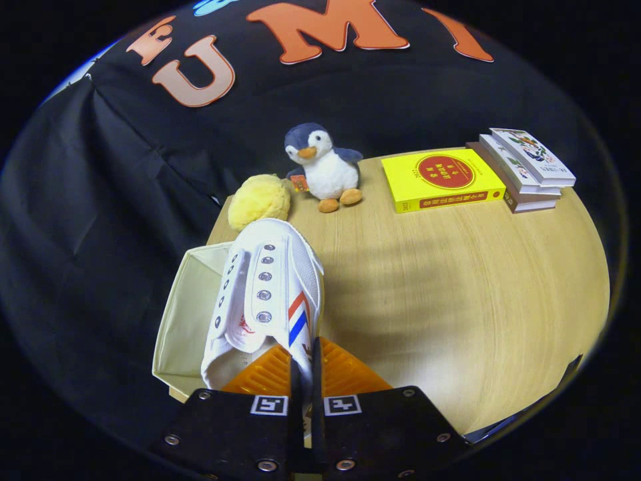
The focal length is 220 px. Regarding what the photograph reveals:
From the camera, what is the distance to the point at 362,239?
16.75 inches

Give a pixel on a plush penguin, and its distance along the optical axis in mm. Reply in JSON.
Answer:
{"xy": [323, 166], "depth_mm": 433}

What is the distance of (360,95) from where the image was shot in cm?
46.4

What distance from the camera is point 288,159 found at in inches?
29.48

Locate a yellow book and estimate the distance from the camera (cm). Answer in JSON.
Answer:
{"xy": [442, 178], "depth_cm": 40.0}

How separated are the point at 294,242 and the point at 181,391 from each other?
0.324 meters

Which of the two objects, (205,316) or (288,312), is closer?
(288,312)

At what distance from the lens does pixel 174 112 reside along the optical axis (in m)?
0.530

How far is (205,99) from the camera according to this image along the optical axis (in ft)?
1.633

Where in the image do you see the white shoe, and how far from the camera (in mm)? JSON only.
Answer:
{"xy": [266, 294], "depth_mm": 140}

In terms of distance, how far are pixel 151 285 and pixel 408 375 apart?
936mm

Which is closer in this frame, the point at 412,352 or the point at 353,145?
the point at 412,352

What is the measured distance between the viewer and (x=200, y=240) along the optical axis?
98.1cm

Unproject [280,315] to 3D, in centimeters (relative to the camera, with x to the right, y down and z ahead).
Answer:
(-2.5, 5.5, 13.0)

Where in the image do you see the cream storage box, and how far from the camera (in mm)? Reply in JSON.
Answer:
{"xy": [181, 321], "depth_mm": 291}

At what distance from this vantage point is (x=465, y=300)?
11.06 inches

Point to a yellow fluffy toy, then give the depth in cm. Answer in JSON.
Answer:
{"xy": [258, 200], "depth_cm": 45.6}

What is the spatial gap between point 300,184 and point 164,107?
657 millimetres

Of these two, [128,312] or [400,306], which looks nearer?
[400,306]

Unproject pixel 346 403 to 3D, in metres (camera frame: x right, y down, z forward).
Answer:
(0.012, 0.071, 0.061)

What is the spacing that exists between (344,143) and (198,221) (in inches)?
30.56

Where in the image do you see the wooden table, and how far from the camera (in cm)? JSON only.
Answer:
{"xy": [459, 280], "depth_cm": 30.5}

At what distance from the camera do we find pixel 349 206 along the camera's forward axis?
0.493 m
